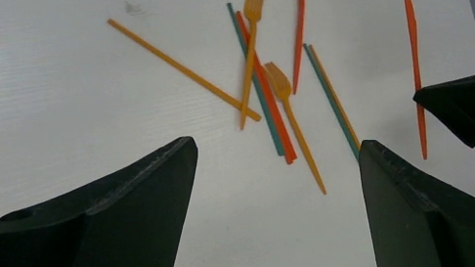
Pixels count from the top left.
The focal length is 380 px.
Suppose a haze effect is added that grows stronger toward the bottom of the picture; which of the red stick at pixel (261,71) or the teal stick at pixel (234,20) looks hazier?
the red stick
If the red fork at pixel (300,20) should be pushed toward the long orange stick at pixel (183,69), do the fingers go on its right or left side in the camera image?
right
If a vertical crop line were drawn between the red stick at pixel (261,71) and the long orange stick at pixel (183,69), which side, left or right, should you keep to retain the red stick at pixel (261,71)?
right
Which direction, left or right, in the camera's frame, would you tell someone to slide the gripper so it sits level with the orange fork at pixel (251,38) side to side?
left
